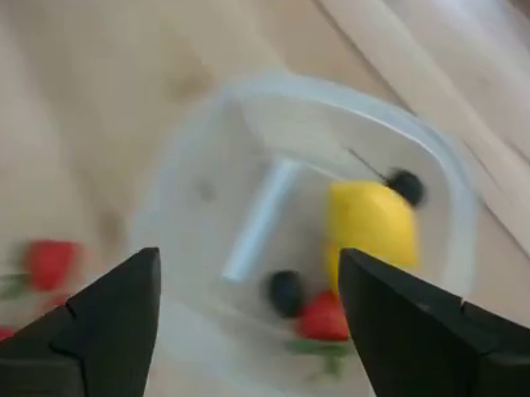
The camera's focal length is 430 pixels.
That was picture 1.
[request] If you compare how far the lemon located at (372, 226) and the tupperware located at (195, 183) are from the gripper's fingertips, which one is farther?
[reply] the tupperware
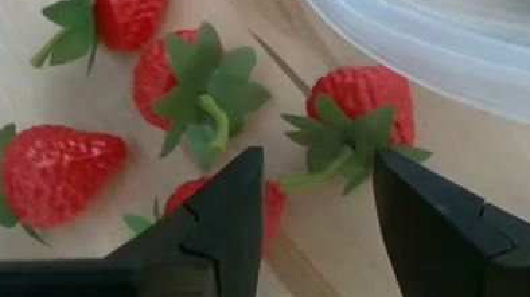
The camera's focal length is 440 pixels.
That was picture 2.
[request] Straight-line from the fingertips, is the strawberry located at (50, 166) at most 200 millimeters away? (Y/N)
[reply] Y
